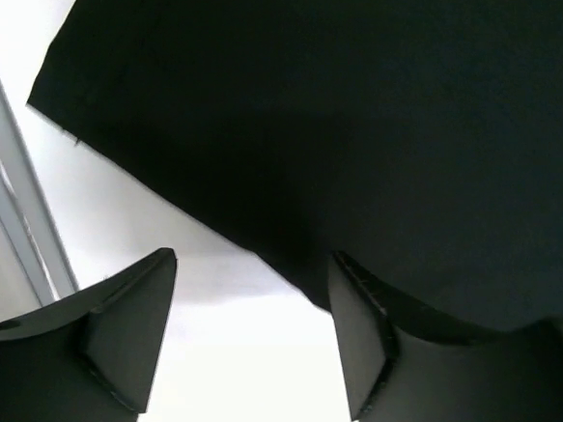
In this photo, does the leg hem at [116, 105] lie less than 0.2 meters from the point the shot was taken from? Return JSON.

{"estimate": true}

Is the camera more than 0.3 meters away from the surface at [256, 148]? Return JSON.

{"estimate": false}

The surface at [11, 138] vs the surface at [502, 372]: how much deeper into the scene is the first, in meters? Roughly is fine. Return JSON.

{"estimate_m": 0.10}

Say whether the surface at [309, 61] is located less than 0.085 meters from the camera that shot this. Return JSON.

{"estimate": false}

